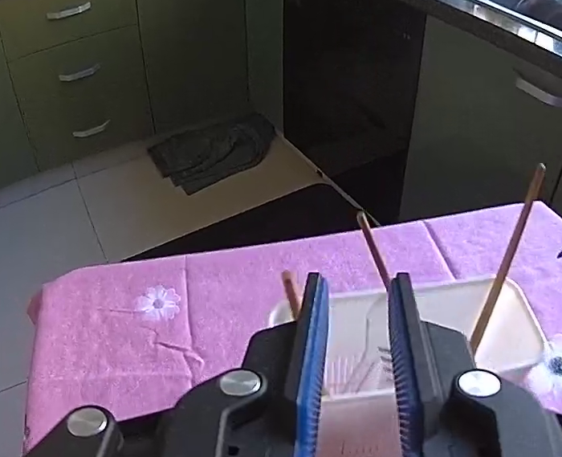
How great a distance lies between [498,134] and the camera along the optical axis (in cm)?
89.3

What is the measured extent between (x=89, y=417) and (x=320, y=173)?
1.68m

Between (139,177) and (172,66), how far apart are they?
0.42 m

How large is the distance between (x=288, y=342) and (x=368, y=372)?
6.38 inches

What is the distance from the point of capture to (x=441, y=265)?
487mm

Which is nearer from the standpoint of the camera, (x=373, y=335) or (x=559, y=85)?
(x=373, y=335)

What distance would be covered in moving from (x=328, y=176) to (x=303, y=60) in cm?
38.9

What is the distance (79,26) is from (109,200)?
60.7 centimetres

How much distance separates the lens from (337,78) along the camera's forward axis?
1.33 metres

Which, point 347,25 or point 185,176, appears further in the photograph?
point 185,176

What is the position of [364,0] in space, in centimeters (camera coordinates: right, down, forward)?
(19.2, -54.6, 108.5)

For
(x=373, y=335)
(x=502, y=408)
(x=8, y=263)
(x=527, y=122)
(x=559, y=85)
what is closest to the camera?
(x=502, y=408)

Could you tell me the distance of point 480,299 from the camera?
0.889ft

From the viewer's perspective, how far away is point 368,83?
122.3cm

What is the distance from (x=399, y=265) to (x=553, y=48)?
524mm

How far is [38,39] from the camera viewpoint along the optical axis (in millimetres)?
1359

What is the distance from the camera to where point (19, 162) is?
1.60 metres

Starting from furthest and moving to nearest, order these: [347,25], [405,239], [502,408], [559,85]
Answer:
[347,25] > [559,85] > [405,239] > [502,408]

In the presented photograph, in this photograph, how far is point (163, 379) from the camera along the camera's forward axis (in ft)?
1.33

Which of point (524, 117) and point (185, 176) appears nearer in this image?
point (524, 117)

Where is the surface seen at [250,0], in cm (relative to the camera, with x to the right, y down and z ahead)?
(-12.5, -79.5, 161.1)

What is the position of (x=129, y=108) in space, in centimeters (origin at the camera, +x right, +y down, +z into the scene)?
(-55.8, -41.9, 170.0)

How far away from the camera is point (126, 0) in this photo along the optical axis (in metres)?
1.43
